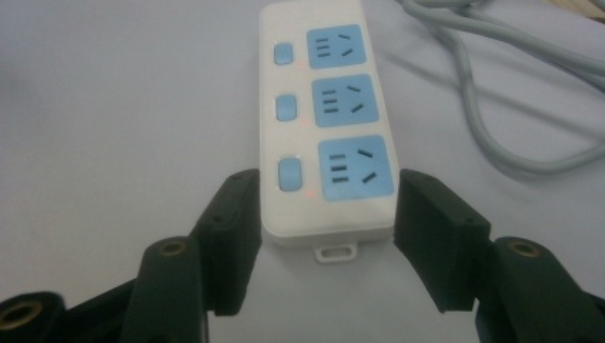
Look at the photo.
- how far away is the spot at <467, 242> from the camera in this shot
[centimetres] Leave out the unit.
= 6.9
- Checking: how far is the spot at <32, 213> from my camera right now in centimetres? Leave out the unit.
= 19.8
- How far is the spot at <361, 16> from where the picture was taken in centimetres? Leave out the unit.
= 20.2
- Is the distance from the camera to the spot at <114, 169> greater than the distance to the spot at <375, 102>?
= Yes
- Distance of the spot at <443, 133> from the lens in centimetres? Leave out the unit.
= 19.4
